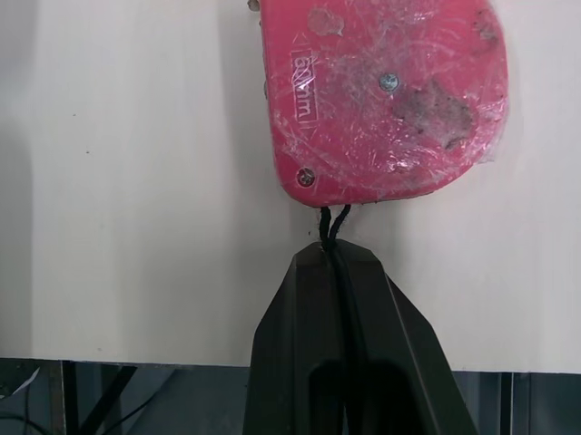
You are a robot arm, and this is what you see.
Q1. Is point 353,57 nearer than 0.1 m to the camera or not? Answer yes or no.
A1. Yes

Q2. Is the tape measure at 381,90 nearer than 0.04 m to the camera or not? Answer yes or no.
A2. No

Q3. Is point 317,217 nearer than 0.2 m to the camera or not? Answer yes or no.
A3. Yes

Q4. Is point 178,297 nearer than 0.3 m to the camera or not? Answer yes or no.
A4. Yes

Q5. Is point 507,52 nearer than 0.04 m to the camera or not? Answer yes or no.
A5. No

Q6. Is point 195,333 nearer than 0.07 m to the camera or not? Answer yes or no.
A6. No

